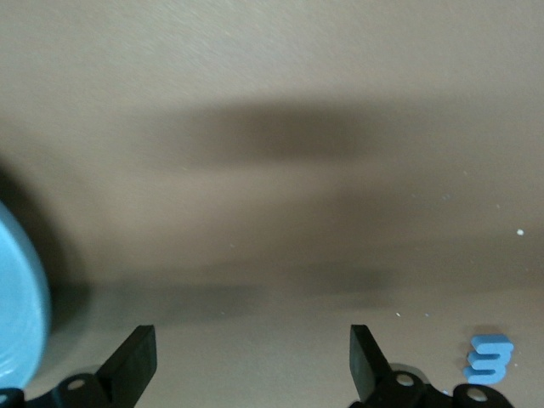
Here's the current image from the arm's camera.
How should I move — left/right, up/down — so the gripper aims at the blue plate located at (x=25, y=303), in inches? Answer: left 5.1 inches / up 0.2 inches
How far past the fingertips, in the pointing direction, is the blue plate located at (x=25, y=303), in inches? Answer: 0.8 inches
